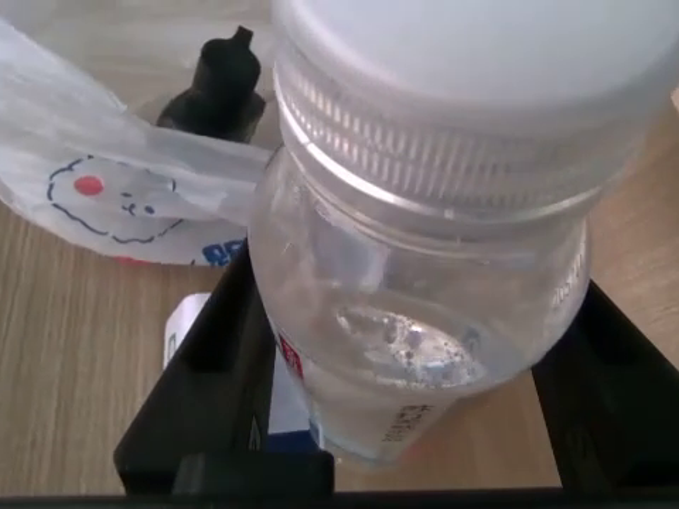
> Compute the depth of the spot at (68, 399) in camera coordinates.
Depth: 23.5 cm.
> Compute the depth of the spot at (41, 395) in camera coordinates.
Depth: 23.1 cm.
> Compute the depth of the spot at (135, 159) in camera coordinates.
Depth: 23.2 cm.
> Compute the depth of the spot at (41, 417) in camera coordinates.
Depth: 22.6 cm.
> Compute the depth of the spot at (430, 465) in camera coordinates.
Depth: 31.2 cm.
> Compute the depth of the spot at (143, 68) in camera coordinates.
Depth: 31.9 cm.
